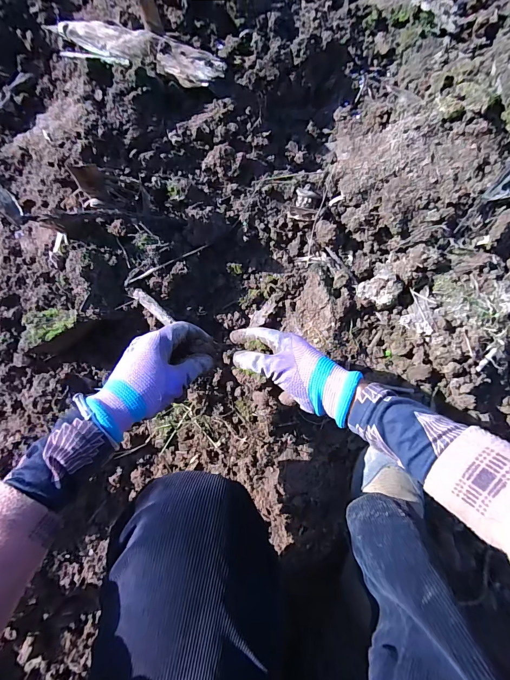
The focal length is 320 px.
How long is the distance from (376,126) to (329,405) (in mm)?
485

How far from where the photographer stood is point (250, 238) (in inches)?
20.72

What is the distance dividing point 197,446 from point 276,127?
20.77 inches

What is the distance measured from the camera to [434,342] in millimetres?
455

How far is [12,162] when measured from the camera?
20.60 inches

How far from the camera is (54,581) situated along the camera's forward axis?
46.1 centimetres

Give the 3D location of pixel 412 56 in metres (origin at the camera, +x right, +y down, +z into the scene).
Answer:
(0.253, -0.456, 0.521)

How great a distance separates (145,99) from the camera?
1.557 ft

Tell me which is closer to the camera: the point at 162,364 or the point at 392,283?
the point at 162,364

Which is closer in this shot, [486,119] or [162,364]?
[162,364]

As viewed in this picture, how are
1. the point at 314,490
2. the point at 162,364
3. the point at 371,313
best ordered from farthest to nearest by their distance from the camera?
the point at 371,313 → the point at 314,490 → the point at 162,364

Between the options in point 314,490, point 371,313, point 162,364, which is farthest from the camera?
point 371,313

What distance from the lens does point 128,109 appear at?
470mm

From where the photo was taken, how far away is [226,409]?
477mm

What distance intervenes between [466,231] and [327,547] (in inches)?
19.98

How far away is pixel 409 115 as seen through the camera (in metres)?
0.519

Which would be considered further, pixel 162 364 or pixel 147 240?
pixel 147 240

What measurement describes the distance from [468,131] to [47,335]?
660mm

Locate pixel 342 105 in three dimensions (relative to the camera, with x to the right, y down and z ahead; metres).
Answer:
(0.149, -0.397, 0.550)

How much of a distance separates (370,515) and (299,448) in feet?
0.604

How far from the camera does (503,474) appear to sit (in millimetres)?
240

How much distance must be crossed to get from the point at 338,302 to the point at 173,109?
0.387 m

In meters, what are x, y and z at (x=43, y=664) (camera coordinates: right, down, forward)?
(-0.315, 0.484, 0.484)
